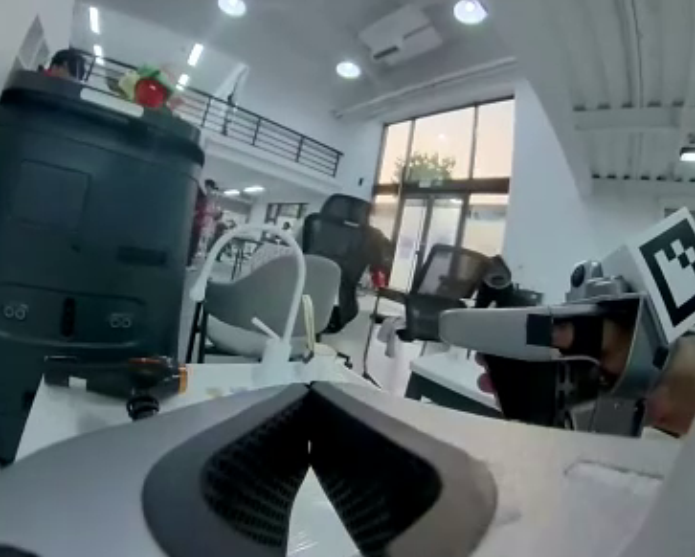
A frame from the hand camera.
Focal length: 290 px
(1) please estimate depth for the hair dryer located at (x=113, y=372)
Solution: Roughly 39.4 centimetres from the viewpoint.
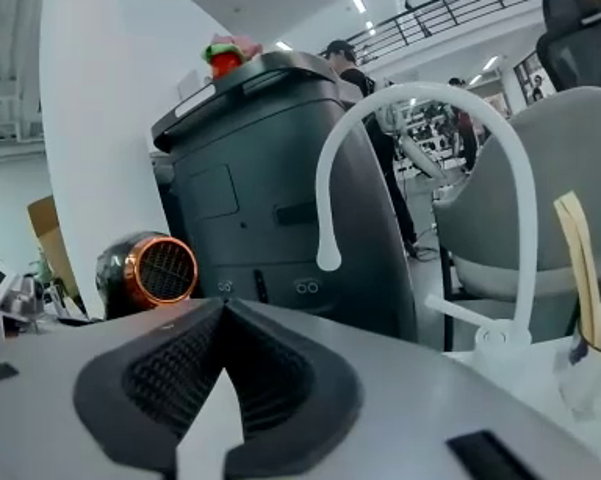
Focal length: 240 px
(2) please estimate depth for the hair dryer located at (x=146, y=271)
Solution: Roughly 15.5 centimetres from the viewpoint.
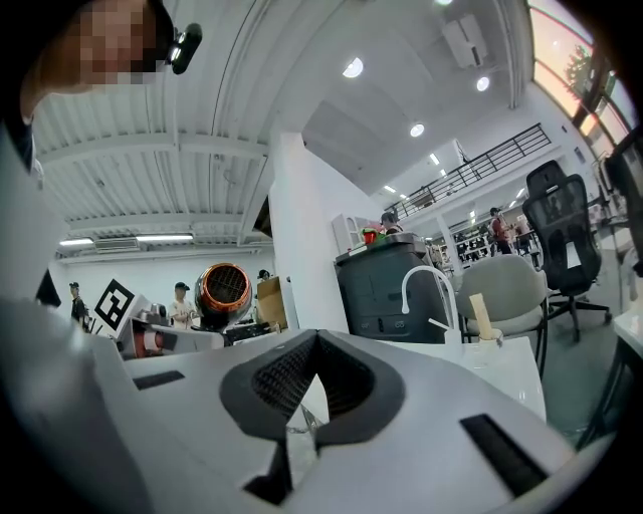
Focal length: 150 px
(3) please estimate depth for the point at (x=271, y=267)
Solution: Roughly 445.6 centimetres from the viewpoint.
